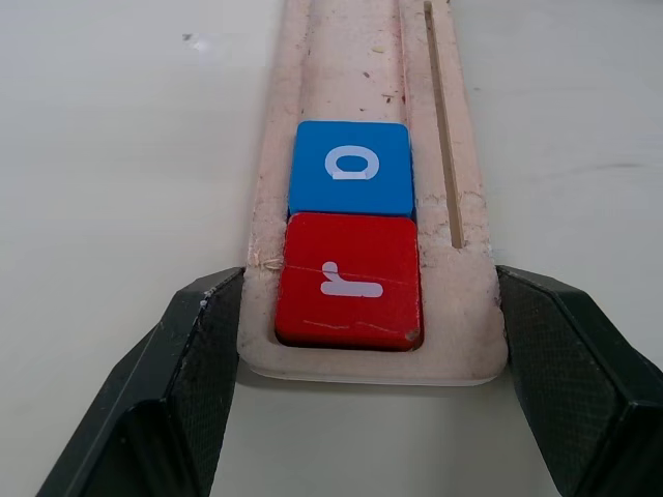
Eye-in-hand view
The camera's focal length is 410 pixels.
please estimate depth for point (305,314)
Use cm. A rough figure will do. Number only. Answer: 9
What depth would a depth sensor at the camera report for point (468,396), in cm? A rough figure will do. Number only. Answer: 10
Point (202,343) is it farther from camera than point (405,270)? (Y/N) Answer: N
